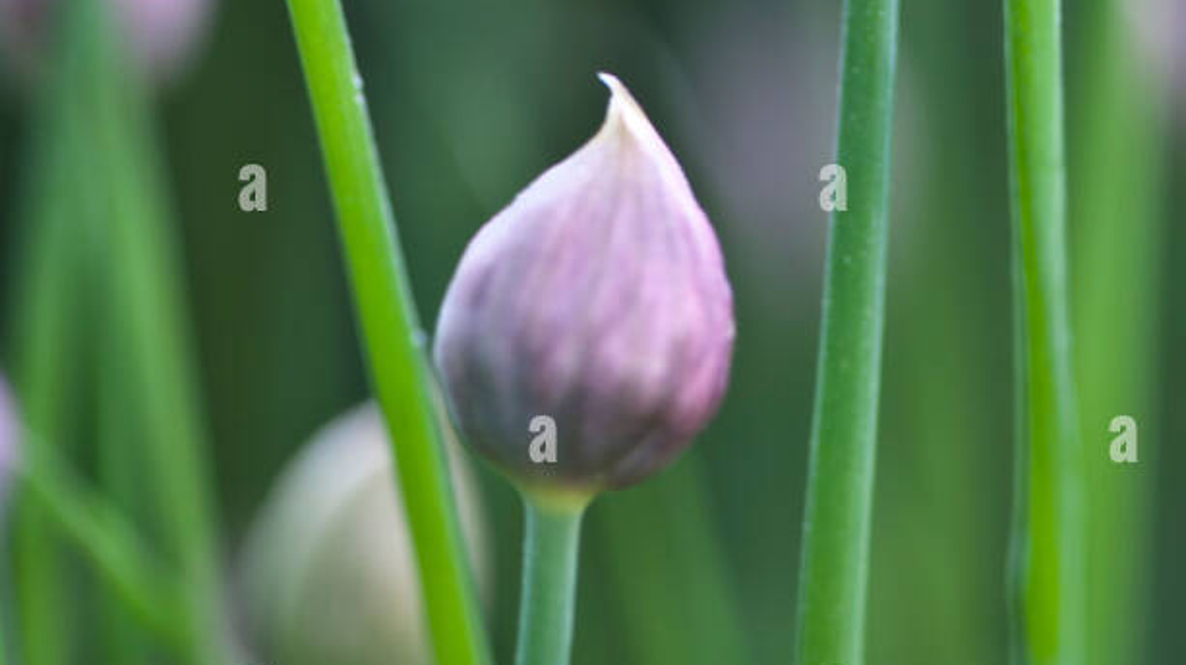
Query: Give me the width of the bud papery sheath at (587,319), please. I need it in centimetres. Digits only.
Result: 1.3
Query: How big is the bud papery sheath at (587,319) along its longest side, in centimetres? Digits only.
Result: 1.9
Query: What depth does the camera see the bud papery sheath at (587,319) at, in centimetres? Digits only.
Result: 20.1
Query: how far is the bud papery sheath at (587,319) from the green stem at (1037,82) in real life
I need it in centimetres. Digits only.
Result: 2.4
